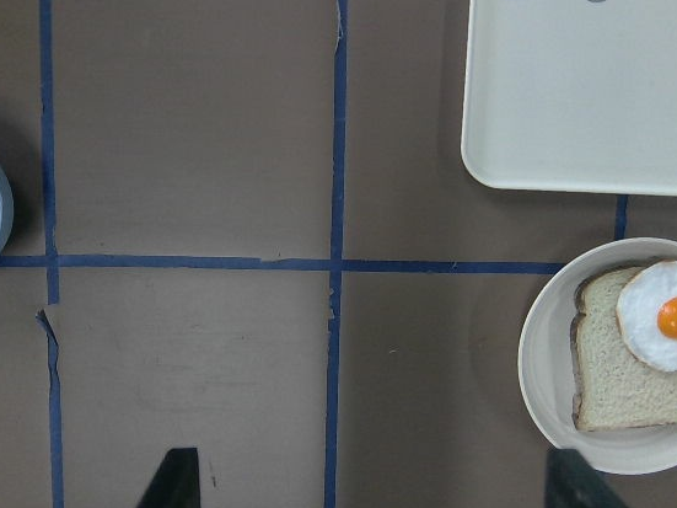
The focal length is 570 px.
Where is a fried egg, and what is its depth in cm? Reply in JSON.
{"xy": [666, 304], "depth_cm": 46.0}
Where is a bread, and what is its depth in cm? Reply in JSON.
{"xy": [622, 394], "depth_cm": 47.4}
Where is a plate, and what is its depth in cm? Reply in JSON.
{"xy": [633, 452], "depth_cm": 48.5}
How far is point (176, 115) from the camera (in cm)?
47.0
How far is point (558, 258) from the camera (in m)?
0.484
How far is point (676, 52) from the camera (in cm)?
46.7
